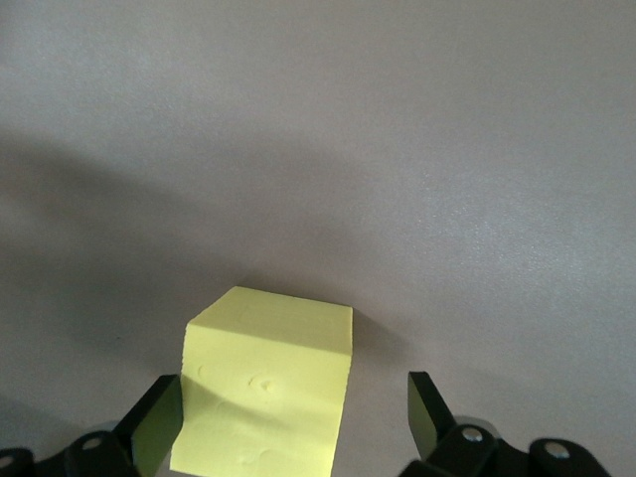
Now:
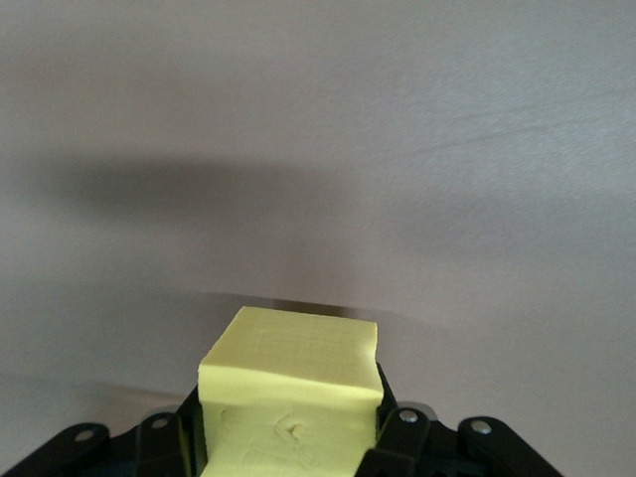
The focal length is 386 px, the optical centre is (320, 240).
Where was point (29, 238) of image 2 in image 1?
out of view
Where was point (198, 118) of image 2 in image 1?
[19, 228]
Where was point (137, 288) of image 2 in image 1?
out of view
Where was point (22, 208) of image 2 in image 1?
out of view
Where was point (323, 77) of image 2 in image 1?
[135, 231]
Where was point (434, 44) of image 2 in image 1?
[235, 237]
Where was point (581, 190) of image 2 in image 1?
hidden
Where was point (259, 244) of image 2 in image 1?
[41, 353]
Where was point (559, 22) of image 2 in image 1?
[340, 255]
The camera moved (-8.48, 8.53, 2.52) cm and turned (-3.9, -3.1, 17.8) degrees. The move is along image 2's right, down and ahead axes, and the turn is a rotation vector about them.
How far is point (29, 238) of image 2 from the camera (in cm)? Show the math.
Match in image 1: out of view, so can't triangulate
Depth ≈ 20.5 cm
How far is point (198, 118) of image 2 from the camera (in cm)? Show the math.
Match in image 1: (19, 228)
Lens distortion: small
With the camera's turn undone = (19, 228) rotated by (3.9, 3.1, -17.8) degrees = (58, 289)
Disparity in y = 289 - 118 = 171 px
Pixels from centre = 289 - 240 = 49 px
Depth = (focal length × move down - pixels from centre × move ahead) / disparity = (386 × 8.53 - 49 × 2.52) / 171 = (3292.58 - 123.48) / 171 = 3169.1 / 171 = 18.5 cm
